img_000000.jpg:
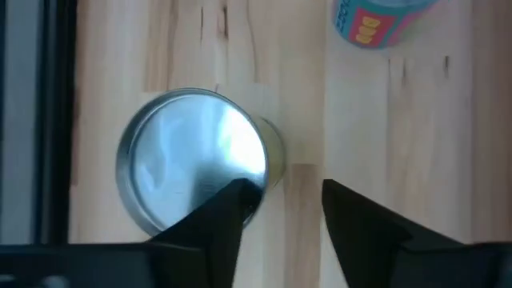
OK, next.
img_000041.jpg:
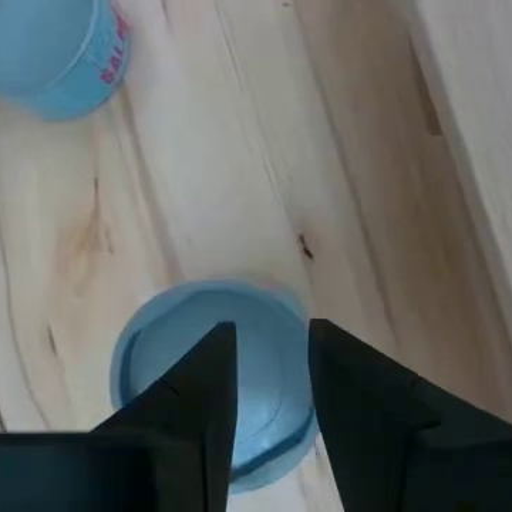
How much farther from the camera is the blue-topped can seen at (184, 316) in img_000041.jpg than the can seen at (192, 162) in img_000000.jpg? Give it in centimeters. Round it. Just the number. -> 4
